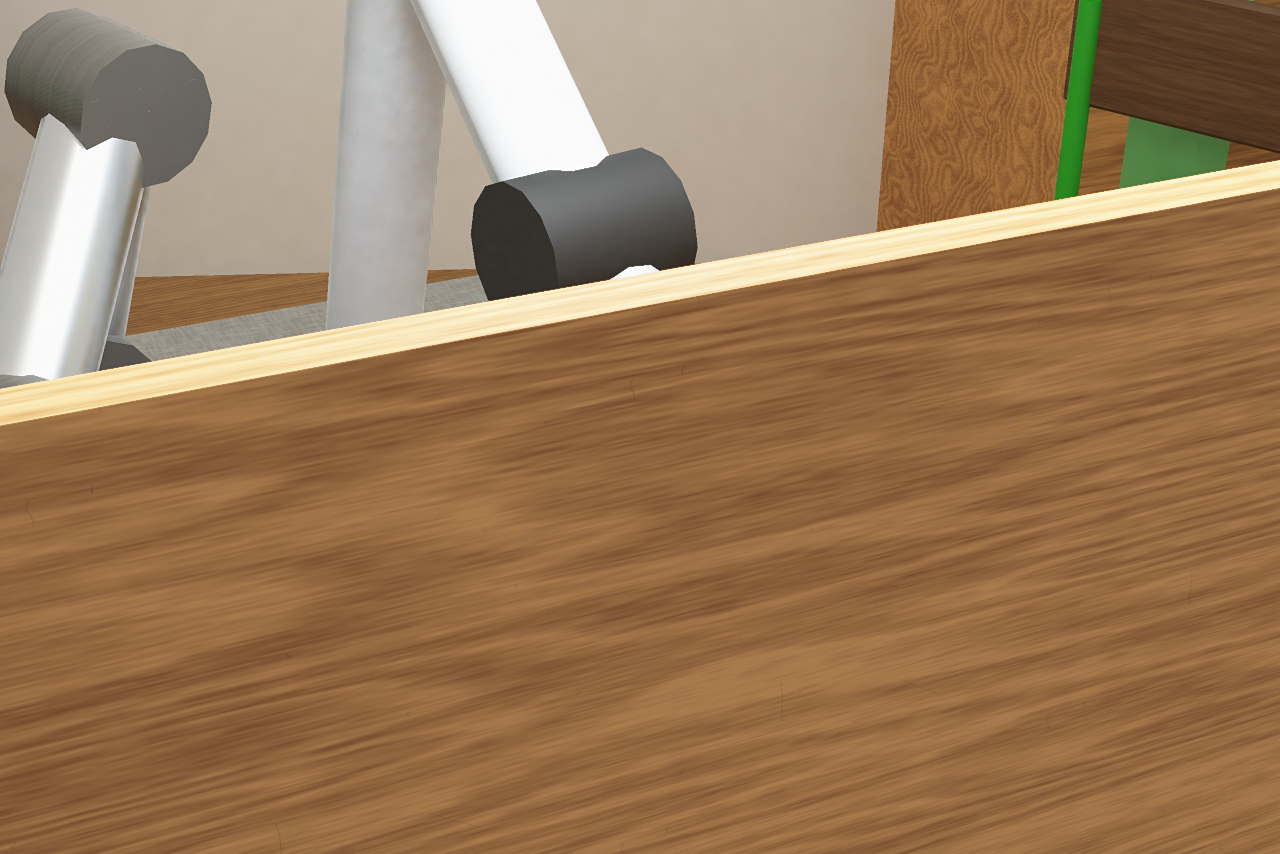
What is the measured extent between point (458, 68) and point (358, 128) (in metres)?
0.15

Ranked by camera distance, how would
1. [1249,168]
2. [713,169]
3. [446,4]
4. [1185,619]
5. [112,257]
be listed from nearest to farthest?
[1249,168], [1185,619], [446,4], [112,257], [713,169]

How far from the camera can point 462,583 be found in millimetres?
576

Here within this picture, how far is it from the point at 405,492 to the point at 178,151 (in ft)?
2.41

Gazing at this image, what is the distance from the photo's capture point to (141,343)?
1.73 m

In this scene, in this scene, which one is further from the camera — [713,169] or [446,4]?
[713,169]

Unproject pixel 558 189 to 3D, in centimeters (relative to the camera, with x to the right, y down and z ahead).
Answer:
(-4.1, -11.9, 100.2)

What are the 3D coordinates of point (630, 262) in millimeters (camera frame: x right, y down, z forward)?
(-5, -84, 1013)

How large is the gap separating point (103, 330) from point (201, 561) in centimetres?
67.9

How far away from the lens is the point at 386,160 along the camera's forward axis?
3.925ft

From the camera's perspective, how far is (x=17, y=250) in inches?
45.96

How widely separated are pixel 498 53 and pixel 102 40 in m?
0.29

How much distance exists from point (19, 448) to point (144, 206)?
788 mm

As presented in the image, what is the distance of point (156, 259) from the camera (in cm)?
354.5

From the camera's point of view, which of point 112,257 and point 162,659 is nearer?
point 162,659

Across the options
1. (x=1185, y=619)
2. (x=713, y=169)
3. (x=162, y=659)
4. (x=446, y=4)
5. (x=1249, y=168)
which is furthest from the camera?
(x=713, y=169)

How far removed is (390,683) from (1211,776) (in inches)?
14.20

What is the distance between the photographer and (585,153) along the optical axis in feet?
3.37

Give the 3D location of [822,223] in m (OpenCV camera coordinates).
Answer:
(0.334, -0.372, 3.647)

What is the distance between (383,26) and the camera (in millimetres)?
1142

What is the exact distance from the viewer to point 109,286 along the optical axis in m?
1.18

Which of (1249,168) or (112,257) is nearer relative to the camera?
(1249,168)

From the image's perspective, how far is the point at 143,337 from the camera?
174.3 cm
